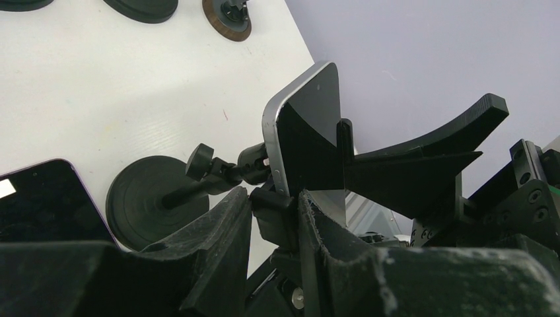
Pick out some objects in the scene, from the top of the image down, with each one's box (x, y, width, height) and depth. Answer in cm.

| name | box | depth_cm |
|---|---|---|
| black round base stand | [106, 156, 103, 94] | 29.9 |
| black smartphone | [0, 159, 115, 84] | 25.6 |

